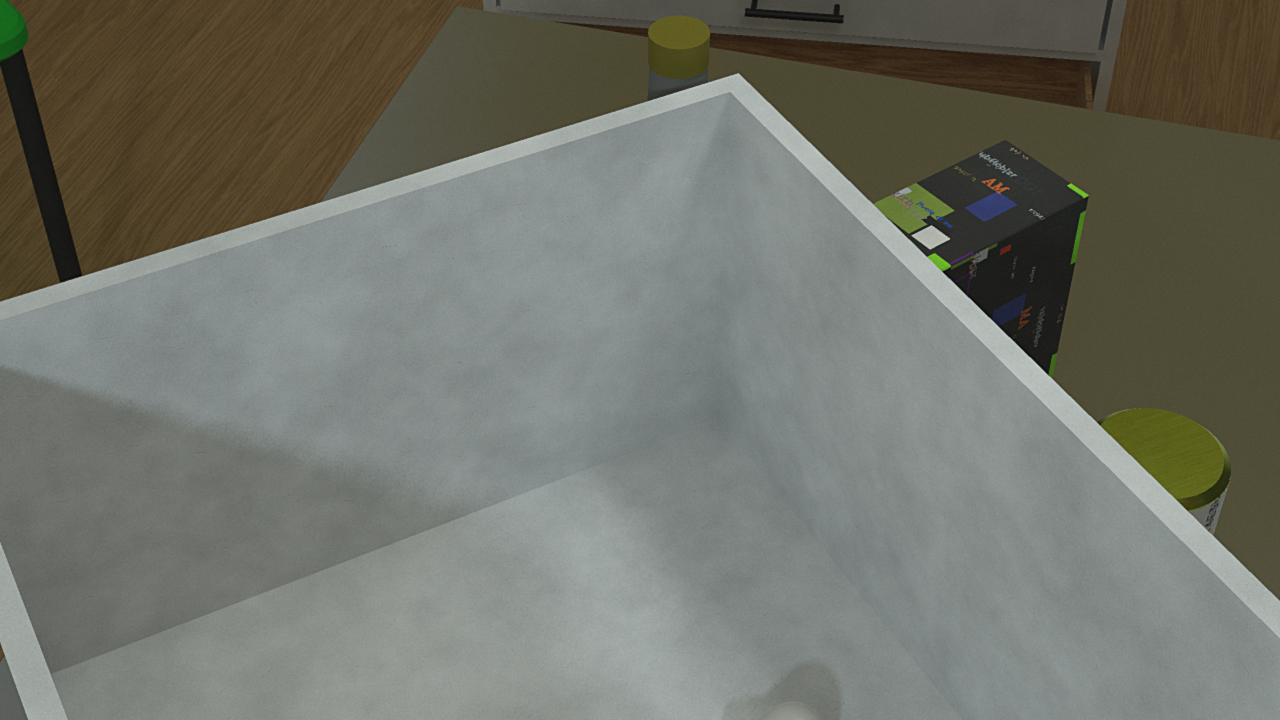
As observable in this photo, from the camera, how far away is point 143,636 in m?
0.920

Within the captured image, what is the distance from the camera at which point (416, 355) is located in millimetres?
893

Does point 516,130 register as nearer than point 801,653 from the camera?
No

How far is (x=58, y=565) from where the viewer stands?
864mm

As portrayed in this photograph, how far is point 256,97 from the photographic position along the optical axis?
2.756 m

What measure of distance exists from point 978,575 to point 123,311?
387 millimetres

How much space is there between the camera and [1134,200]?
1.184m

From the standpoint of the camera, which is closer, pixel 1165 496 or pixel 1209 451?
pixel 1165 496

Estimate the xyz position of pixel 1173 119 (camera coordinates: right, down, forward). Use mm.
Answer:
(774, -349, 2711)

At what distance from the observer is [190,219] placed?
8.341ft

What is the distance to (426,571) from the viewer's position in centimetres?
95.3

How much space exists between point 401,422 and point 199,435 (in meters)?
0.103

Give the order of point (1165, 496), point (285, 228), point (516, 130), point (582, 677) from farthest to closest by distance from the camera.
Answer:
point (516, 130) > point (582, 677) > point (285, 228) > point (1165, 496)

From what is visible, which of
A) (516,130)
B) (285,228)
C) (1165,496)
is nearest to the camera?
(1165,496)

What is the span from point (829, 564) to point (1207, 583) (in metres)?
0.305

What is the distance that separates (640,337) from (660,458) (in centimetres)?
8.2

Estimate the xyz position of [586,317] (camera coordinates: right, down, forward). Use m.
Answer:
(-0.027, -0.021, 0.934)

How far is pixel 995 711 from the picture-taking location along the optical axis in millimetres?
851

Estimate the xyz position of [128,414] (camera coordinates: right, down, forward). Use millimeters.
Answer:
(-227, 24, 830)

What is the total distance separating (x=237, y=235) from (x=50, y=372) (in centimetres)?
9.8

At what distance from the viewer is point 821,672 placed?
90.5 cm

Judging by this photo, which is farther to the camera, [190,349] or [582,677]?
[582,677]

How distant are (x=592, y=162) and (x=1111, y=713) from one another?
0.338 m
